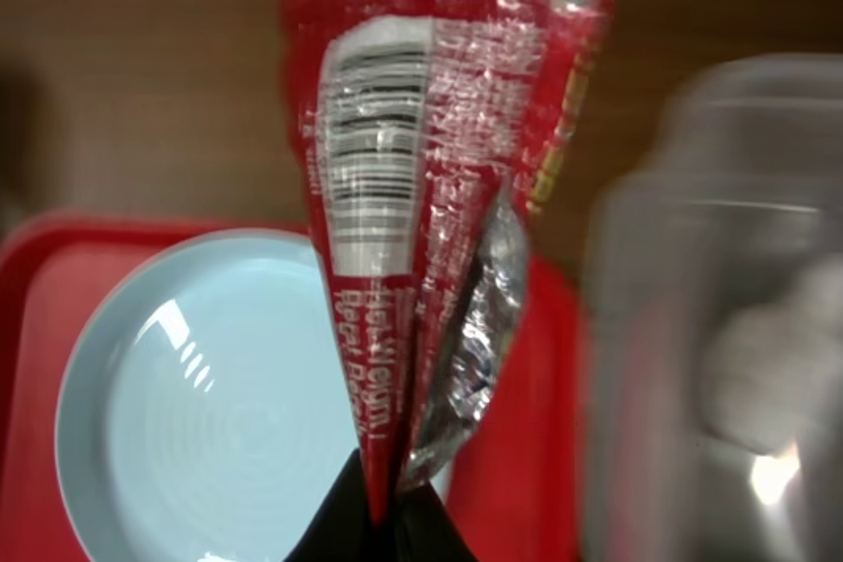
**Toward which side of the photo does the red tray located at x=65, y=259 have to be moved to sit in line with the gripper?**
right

**In comparison with the red tray located at x=65, y=259, is the plate located at x=206, y=441 positioned left or right in the photo?**
right

**The direction from the red tray located at x=65, y=259 to the plate located at x=206, y=441 in the image: down or up?**
down

